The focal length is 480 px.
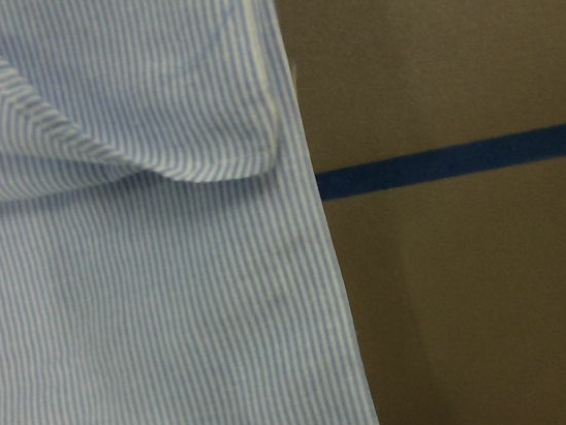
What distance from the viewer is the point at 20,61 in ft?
0.556

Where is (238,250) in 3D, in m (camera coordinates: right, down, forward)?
(-0.015, 0.013, 0.161)

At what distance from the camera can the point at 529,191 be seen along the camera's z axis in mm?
149

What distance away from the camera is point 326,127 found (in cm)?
15.9

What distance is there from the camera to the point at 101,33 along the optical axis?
0.164 m

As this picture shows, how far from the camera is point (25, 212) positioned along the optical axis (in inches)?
6.91

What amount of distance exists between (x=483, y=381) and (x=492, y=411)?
0.41 inches

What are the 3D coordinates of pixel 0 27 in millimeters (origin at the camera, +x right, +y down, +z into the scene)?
(-99, -65, 169)

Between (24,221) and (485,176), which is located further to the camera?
(24,221)

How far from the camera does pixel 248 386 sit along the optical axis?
6.38 inches

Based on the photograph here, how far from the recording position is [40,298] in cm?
17.5

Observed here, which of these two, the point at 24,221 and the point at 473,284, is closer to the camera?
the point at 473,284

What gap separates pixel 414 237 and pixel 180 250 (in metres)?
0.079

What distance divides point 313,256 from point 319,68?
0.206ft

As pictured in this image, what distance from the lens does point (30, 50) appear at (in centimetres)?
16.9

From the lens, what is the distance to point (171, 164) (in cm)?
15.8

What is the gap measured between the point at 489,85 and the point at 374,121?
0.123ft

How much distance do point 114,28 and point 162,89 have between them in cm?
2.8

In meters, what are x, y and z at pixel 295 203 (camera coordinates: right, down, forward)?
(0.004, -0.003, 0.158)

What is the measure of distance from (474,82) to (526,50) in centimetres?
1.8
